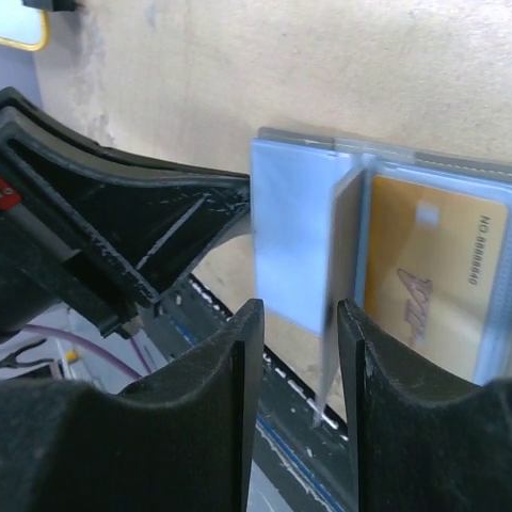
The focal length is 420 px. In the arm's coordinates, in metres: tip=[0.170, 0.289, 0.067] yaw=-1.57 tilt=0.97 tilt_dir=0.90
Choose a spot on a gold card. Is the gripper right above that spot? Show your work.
Gold card: pixel (435, 242)
Where the gripper would land: (385, 272)
Gap right in the image ≈ 0.022 m
Gap up in the image ≈ 0.018 m
Image right, in the arm's axes = (cos(yaw), sin(yaw)) = (cos(-1.57), sin(-1.57)) = (0.001, -1.000)
Image up, in the arm's axes = (-sin(yaw), cos(yaw)) = (1.000, 0.001)
Move = gap right × image right + gap up × image up = 0.022 × (0.001, -1.000) + 0.018 × (1.000, 0.001) = (0.018, -0.022) m
New position = tip + move = (0.170, 0.289) + (0.018, -0.022) = (0.188, 0.267) m
Length of the move = √(0.018² + (-0.022)²) = 0.028 m
Lined up (within 0.02 m)? 0.028 ≥ 0.02, so no
